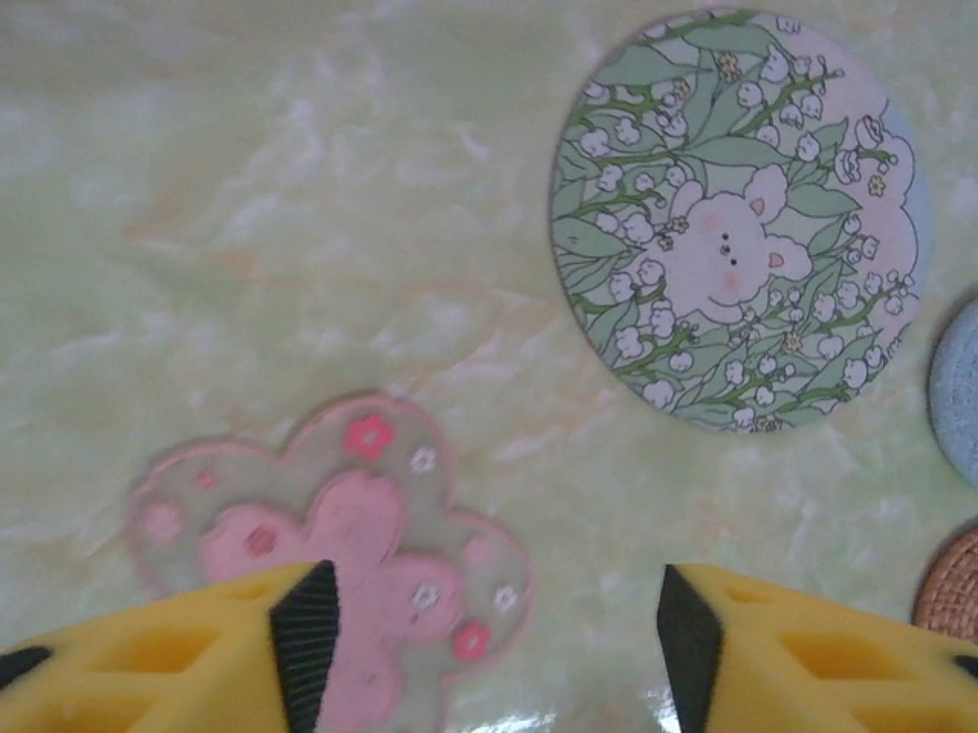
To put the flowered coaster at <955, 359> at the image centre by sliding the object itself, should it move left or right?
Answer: left
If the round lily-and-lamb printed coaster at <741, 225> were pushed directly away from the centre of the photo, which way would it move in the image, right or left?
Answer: right
